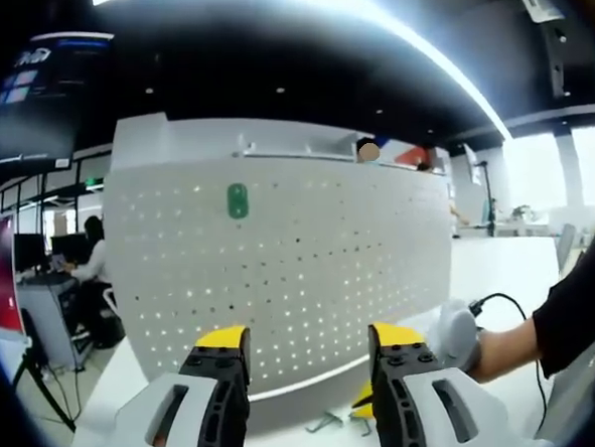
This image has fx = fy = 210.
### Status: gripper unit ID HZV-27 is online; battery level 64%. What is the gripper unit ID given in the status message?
The gripper unit ID is HZV-27.

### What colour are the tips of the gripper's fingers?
Bright yellow.

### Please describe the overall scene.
The view shows a gripper facing a perforated board that stands on a white table in an office-like room. A person's forearm is visible on the right, and another person is seated near monitors on the left. The ceiling is dark with bright strip lighting, and there are windows on the right.

### Distance from camera to point 125,200: does it exceed 100 millimeters? Return a boolean.
true

### Measure how far the pegboard at 312,253 and point 395,157 are from each other. [mm] Just the number.
3989

### Checking: how far is the pegboard at 312,253 from my camera right now in mm? Just the number.
304

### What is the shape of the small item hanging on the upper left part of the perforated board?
It is an elongated shape with rounded ends.

